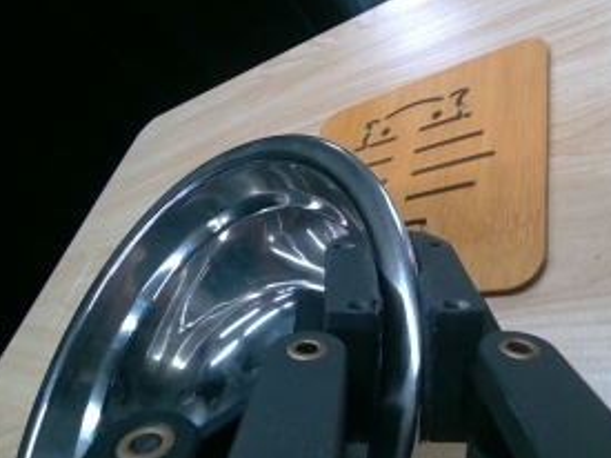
Quick one: the point at (403, 121) nearer the lens than the point at (432, 361)?
Answer: No.
how far away is the point at (272, 50) from the camera in this shot
Answer: 1381 mm.
Give me the depth of the trivet at pixel (476, 156).
Answer: 210 mm.
In this picture, how far from the camera is the point at (412, 163)?
Answer: 235 mm.
Looking at this photo, is the point at (414, 178) or the point at (285, 21) farther from where the picture was taken?
Answer: The point at (285, 21).
So how far away from us is the point at (572, 23) in this picture?
Answer: 225 mm.
I want to know how far the trivet at pixel (476, 156) is from the point at (414, 178).
Answer: 31 mm.
